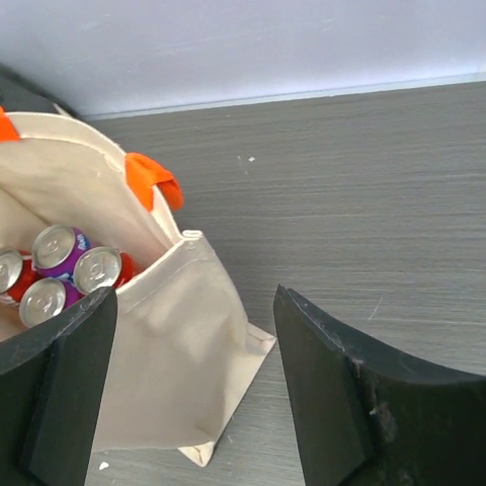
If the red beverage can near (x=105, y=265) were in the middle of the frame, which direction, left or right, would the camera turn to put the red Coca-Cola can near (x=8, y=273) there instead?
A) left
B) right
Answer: A
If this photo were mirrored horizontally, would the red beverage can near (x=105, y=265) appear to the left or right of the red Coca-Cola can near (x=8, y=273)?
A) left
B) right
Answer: A
